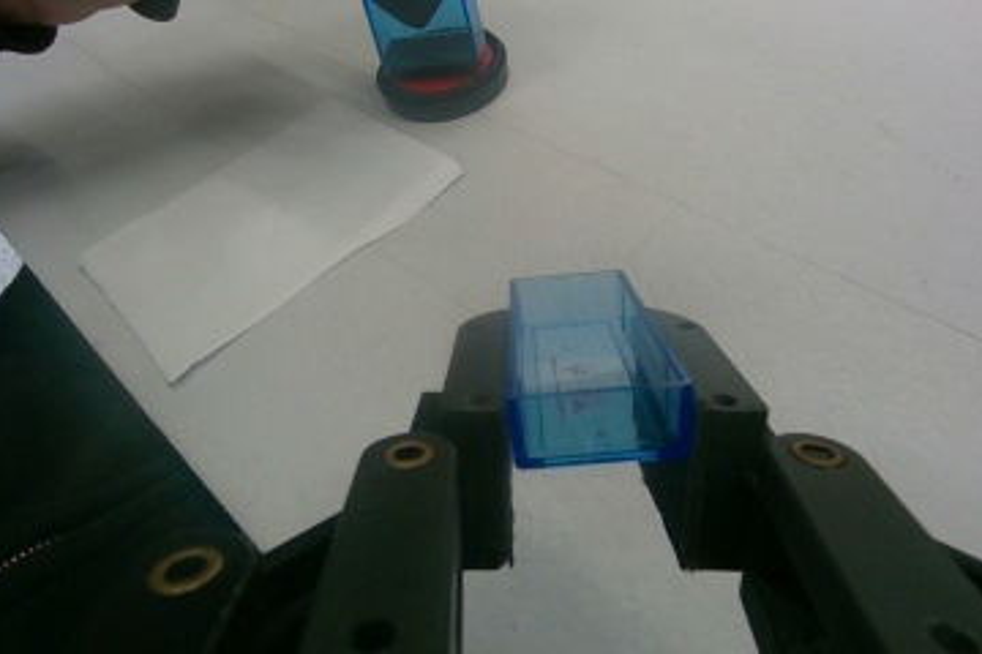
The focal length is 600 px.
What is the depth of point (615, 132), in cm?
27.6
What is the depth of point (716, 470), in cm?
7.6
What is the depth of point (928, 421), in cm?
18.0
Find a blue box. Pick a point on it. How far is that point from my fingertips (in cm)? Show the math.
Where the fingertips would meet: at (569, 360), depth ≈ 11.2 cm
Blue box: at (424, 31), depth ≈ 27.7 cm
Forward = object depth − fingertip depth = 27.7 − 11.2 = 16.5 cm
Right of the fingertips ≈ -5.5 cm
Down from the fingertips ≈ -14.5 cm
Straight-line distance = √(forward² + right² + down²) = √(16.5² + (-5.5)² + (-14.5)²) = 22.6 cm
